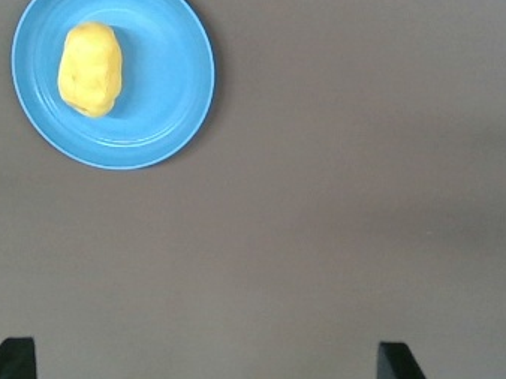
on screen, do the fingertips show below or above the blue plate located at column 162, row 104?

In the frame, the fingertips are below the blue plate located at column 162, row 104.

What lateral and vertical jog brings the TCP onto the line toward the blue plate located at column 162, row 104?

I'd say 2.9 inches to the left and 2.0 inches up.

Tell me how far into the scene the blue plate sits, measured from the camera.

Estimated at 23.1 inches.

